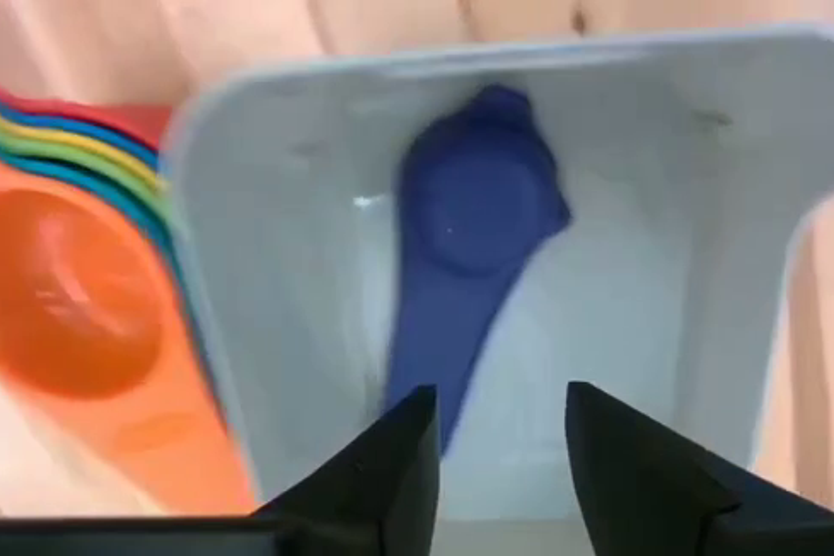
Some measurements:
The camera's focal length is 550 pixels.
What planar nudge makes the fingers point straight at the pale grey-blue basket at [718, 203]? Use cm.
Right 7.9 centimetres / up 2.7 centimetres
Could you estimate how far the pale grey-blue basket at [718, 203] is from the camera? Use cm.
18.3 centimetres
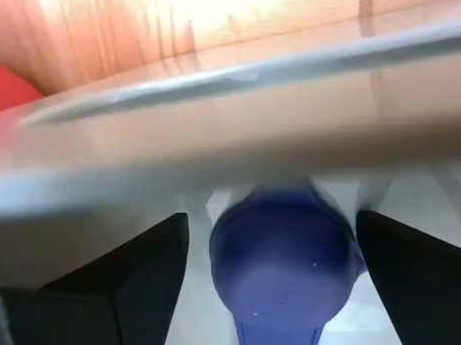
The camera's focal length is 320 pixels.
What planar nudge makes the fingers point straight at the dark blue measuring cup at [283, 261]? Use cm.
Right 0.1 centimetres / down 0.0 centimetres
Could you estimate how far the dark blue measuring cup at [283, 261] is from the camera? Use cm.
9.1 centimetres
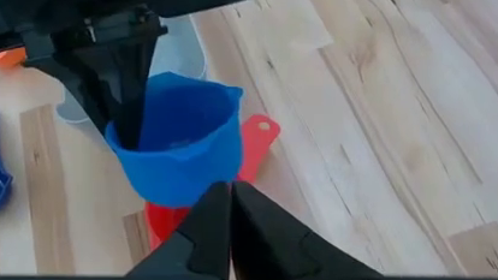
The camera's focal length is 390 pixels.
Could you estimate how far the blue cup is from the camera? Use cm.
26.7 centimetres
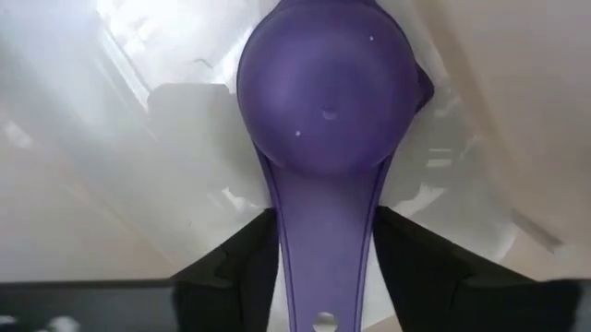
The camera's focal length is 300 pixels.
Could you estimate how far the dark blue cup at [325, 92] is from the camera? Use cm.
6.9 centimetres
